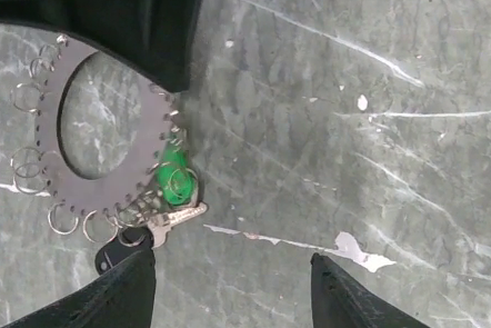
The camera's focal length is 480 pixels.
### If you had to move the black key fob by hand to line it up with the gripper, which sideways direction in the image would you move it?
right

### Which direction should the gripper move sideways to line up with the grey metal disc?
left

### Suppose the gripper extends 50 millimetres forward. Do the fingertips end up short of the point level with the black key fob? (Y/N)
Y

